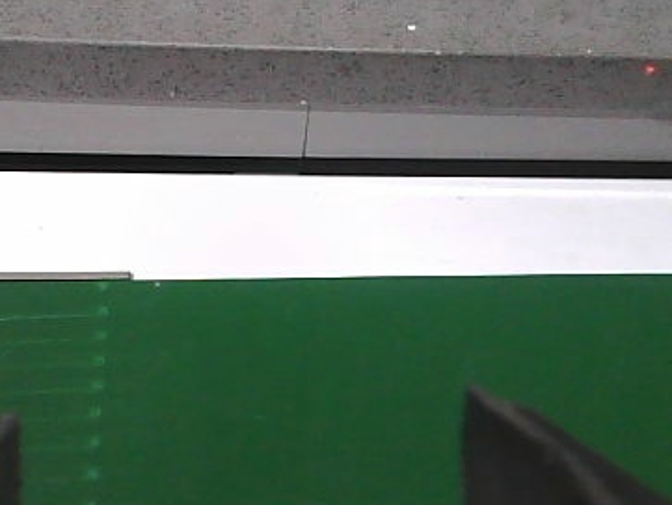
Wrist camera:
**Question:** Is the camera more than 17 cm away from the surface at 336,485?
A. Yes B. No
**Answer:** A. Yes

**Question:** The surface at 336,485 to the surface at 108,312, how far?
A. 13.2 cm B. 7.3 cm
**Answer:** A. 13.2 cm

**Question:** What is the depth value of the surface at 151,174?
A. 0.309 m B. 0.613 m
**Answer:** B. 0.613 m

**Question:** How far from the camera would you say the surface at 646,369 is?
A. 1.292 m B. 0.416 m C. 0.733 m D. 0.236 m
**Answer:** B. 0.416 m

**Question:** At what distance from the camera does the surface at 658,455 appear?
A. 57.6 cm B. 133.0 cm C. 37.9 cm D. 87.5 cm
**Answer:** C. 37.9 cm

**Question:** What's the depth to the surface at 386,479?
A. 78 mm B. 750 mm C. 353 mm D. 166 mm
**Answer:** C. 353 mm

